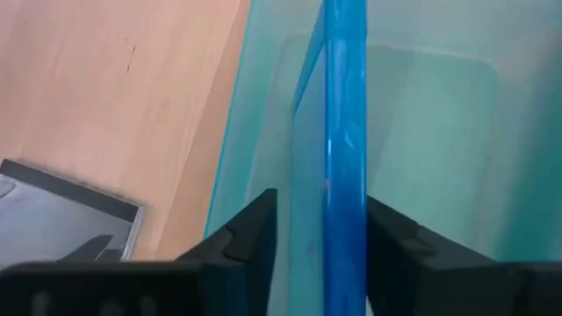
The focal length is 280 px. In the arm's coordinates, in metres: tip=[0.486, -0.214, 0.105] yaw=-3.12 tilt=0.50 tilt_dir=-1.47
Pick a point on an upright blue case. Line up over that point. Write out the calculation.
Upright blue case: at (345, 132)
Spot straight below the gripper: (306, 204)
Offset right in the picture ≈ 0.008 m
Offset up in the picture ≈ 0.020 m
Picture right, in the arm's axes = (cos(yaw), sin(yaw)) = (cos(-3.12), sin(-3.12)) = (-1.000, -0.022)
Picture up, in the arm's axes = (-sin(yaw), cos(yaw)) = (0.022, -1.000)
Move = offset right × picture right + offset up × picture up = 0.008 × (-1.000, -0.022) + 0.020 × (0.022, -1.000) = (-0.008, -0.020) m
Target = tip + move = (0.486, -0.214) + (-0.008, -0.020) = (0.478, -0.234) m
Length of the move = √((-0.008)² + (-0.020)²) = 0.022 m
Lined up before moving (within 0.02 m)? 0.022 ≥ 0.02, so no
